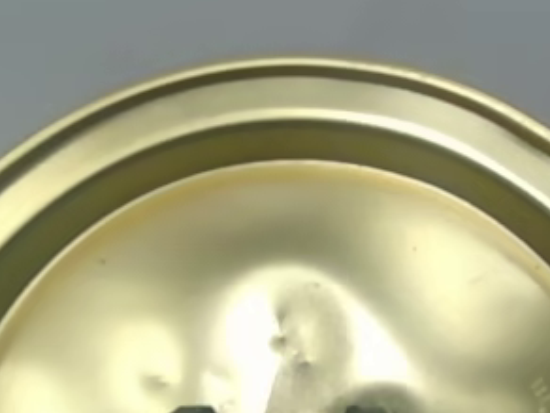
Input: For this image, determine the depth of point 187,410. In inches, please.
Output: About 4.8 in from the camera.
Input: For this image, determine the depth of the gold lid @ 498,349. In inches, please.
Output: About 5.3 in from the camera.
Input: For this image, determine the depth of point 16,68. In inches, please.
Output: About 11.8 in from the camera.
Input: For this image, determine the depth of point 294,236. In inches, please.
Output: About 5.6 in from the camera.
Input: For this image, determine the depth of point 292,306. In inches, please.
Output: About 5.5 in from the camera.
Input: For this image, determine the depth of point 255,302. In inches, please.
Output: About 5.6 in from the camera.
